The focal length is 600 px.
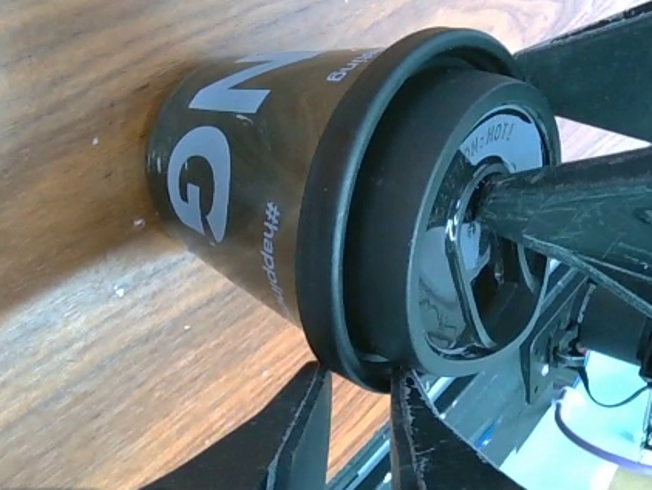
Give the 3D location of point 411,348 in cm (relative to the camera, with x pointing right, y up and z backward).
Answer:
(1.8, -2.2, -12.7)

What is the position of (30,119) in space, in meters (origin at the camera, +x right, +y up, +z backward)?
(-0.076, 0.032, -0.166)

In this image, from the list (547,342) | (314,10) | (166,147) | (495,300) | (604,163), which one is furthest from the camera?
(547,342)

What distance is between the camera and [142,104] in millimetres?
187

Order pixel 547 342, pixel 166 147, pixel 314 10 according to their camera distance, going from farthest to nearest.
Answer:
pixel 547 342 → pixel 314 10 → pixel 166 147

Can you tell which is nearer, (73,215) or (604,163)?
(604,163)

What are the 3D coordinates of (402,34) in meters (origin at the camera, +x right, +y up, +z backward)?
(0.034, 0.091, -0.264)

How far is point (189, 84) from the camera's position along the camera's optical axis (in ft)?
0.601

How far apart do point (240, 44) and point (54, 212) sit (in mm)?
80

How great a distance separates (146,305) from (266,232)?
79 millimetres

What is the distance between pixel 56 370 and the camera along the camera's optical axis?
18.6cm

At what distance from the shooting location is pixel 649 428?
37.57 inches

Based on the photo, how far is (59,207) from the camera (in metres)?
0.176

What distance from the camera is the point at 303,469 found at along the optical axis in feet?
0.296

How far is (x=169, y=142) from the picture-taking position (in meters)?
0.177

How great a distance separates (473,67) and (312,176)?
0.165ft

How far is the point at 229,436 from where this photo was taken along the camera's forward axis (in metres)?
0.096

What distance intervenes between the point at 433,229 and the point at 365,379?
3.6 centimetres

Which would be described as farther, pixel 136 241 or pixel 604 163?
pixel 136 241

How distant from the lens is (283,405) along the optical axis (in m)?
0.109

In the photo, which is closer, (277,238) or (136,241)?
(277,238)

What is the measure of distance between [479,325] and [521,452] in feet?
1.329

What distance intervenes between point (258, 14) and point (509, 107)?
0.356ft
